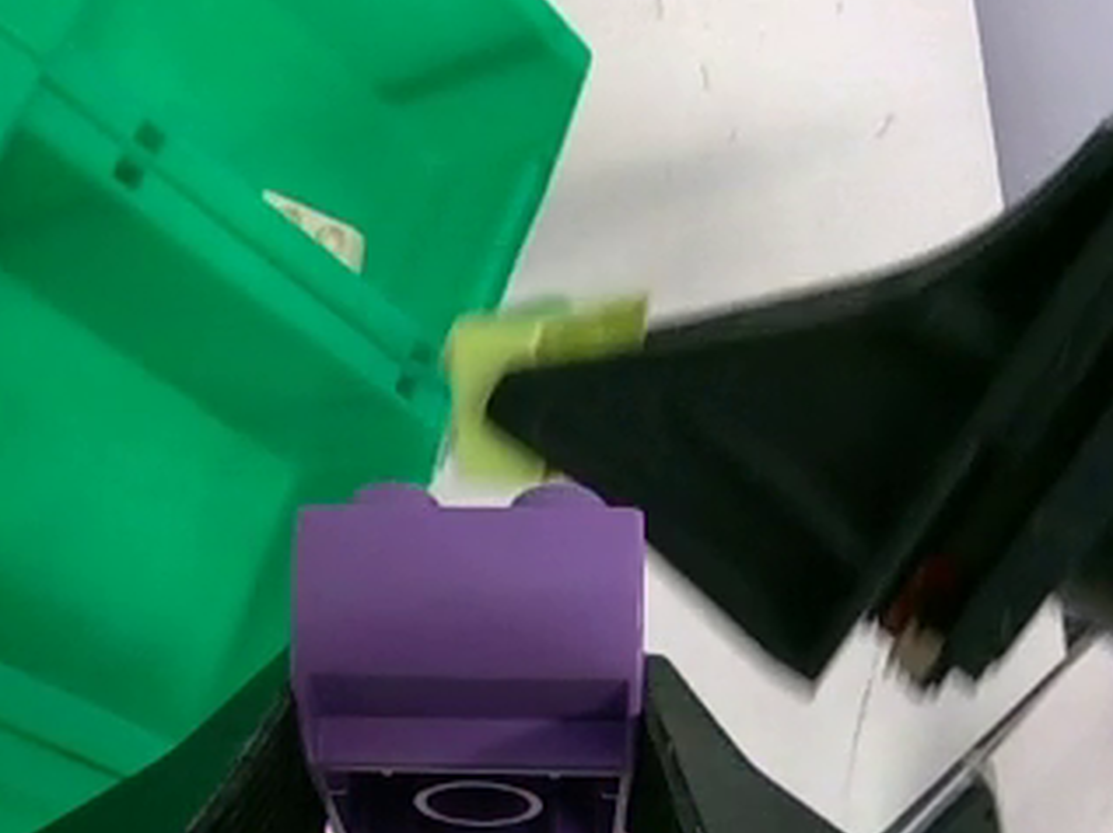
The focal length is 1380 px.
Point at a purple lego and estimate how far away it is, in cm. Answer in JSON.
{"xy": [467, 656], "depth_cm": 12.0}
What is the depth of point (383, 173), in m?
0.443
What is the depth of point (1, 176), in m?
0.301
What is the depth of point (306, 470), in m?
0.414
